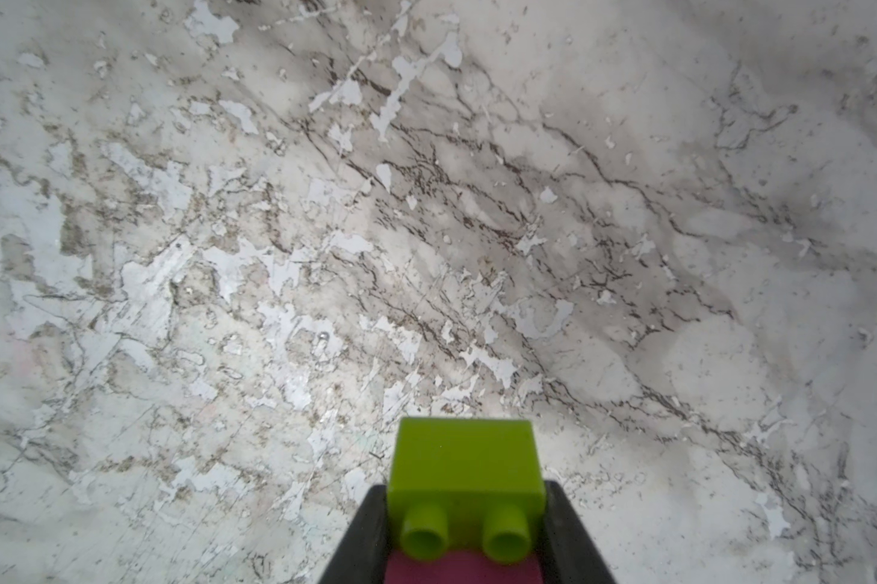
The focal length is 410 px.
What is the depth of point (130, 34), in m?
0.134
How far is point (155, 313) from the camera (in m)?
0.154
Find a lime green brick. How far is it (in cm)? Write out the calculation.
Position in the image: (464, 491)
Endpoints: (388, 488), (545, 492)
Apparent size = √((545 - 388)² + (492 - 488)²) = 157 px
Real size ≈ 3.1 cm
Distance from the camera = focal length × real size / apparent size = 410 × 3.1 / 157 = 8.1 cm
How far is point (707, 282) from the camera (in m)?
0.182
